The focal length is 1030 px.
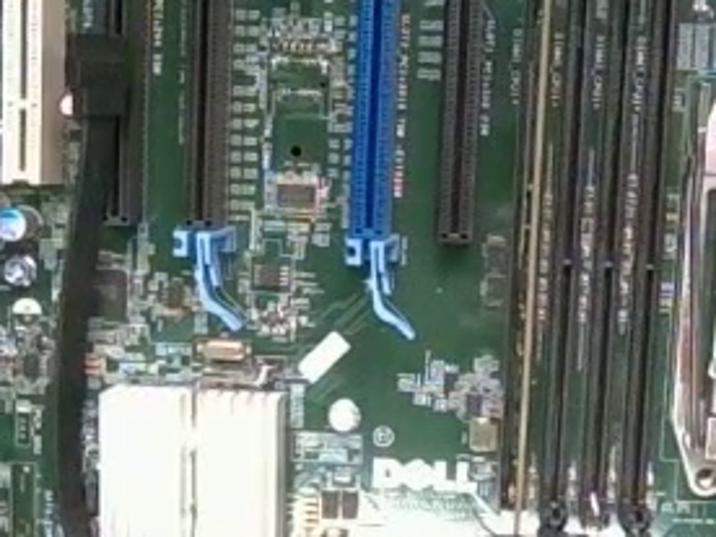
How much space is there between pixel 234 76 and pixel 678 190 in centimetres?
11.3

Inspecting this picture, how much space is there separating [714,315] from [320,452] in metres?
0.105

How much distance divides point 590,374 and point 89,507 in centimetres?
13.1

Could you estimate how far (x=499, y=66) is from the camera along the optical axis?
0.814ft

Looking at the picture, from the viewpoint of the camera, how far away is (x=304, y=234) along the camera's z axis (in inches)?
10.17

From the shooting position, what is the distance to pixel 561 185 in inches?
9.67

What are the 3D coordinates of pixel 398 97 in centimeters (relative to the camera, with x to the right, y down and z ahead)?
(1.0, -4.2, 25.2)

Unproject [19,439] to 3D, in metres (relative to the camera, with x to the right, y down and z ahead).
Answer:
(-0.085, 0.044, 0.273)

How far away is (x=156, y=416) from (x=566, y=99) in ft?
0.414

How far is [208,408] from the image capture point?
0.844 ft

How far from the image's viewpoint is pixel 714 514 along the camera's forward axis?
0.253m

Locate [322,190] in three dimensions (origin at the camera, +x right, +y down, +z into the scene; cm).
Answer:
(-0.8, -1.9, 25.7)

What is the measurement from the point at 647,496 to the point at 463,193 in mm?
91

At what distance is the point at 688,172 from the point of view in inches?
9.59

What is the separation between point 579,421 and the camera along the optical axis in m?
0.252

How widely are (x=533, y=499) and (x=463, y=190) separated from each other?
8.0cm

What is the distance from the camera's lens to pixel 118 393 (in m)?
0.260

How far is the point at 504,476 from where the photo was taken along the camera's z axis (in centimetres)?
25.5
